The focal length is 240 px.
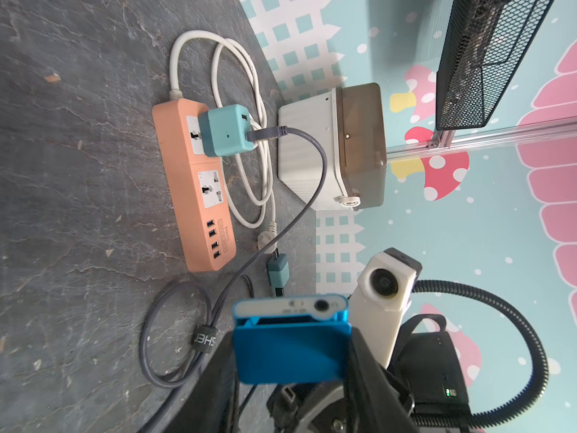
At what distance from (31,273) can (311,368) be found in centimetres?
16.2

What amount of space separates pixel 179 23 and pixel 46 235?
241 mm

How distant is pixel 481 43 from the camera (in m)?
0.334

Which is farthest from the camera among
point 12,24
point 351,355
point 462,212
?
point 462,212

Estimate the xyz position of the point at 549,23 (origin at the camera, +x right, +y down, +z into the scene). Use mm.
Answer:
(527, -365, 477)

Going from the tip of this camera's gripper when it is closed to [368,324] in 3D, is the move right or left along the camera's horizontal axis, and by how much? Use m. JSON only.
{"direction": "right", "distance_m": 0.062}

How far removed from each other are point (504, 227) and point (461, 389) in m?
0.647

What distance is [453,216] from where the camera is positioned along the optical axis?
0.725 metres

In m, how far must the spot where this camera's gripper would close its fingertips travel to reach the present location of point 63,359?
0.149

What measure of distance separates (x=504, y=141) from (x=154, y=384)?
994mm

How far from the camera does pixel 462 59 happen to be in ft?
1.185

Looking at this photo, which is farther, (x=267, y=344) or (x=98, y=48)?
(x=98, y=48)

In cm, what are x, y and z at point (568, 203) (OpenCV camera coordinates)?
(74.3, -3.3, 64.0)

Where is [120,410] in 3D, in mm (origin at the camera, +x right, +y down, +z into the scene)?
(-121, 131, 178)

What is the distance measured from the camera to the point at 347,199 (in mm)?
573

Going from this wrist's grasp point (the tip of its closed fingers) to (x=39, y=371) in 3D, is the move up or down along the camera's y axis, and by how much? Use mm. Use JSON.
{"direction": "down", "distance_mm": 33}

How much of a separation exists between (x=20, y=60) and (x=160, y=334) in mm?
201

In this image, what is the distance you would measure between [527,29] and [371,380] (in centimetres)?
45.8

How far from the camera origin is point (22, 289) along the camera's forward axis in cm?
13.3

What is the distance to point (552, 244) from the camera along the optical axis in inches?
24.56

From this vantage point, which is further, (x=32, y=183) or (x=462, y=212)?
(x=462, y=212)

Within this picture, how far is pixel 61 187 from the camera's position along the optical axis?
0.499ft

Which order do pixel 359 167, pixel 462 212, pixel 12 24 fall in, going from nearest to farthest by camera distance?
1. pixel 12 24
2. pixel 359 167
3. pixel 462 212

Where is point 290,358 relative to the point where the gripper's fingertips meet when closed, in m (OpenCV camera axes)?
(0.001, -0.002, -0.012)

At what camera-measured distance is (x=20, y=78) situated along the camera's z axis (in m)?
0.136

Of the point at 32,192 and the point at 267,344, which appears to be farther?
the point at 32,192

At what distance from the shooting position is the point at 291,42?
519 millimetres
